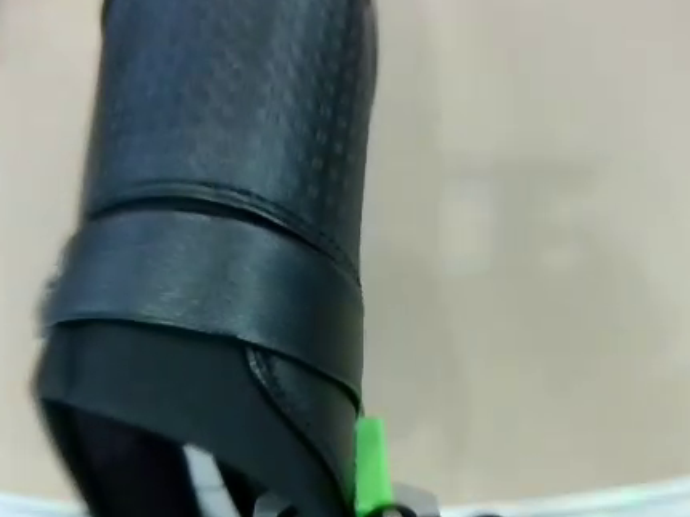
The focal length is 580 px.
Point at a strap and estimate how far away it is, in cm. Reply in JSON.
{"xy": [191, 271], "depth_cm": 9.4}
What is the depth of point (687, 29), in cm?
27.6
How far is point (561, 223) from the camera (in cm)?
30.4
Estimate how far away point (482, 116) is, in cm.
30.1
